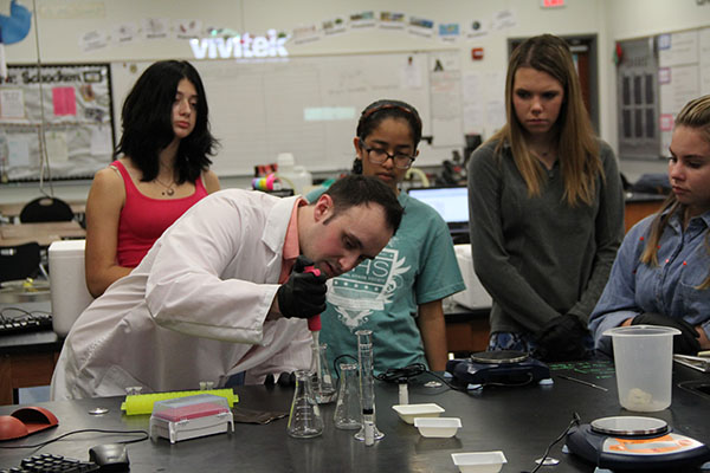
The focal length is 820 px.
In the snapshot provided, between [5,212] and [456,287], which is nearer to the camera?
[456,287]

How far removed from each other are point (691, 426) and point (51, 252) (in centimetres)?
187

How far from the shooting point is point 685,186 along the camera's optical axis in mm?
1853

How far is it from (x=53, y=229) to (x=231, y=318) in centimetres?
408

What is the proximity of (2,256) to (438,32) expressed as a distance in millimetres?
4783

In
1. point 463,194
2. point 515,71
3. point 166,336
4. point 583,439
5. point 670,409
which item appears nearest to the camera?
point 583,439

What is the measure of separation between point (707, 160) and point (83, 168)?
243 inches

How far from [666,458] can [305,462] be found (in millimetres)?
519

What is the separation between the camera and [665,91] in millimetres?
6910

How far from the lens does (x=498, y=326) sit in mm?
2248

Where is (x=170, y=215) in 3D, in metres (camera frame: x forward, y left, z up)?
(2.41, 0.54, 0.06)

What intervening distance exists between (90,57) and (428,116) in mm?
3064

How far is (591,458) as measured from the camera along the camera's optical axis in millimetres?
1190

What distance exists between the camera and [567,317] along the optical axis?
213 cm

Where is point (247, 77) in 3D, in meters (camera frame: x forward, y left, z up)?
(7.34, 0.96, 1.42)

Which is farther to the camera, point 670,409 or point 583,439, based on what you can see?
point 670,409

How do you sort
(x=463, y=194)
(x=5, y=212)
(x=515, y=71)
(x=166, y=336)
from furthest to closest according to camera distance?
(x=5, y=212) → (x=463, y=194) → (x=515, y=71) → (x=166, y=336)

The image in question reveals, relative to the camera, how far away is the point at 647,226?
6.42 feet

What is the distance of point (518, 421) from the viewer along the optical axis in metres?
1.42

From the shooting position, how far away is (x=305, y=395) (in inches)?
54.4

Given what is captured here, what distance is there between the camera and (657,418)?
1.42m

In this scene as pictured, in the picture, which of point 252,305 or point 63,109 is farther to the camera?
point 63,109

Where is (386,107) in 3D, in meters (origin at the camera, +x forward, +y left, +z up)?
(2.19, -0.08, 0.35)
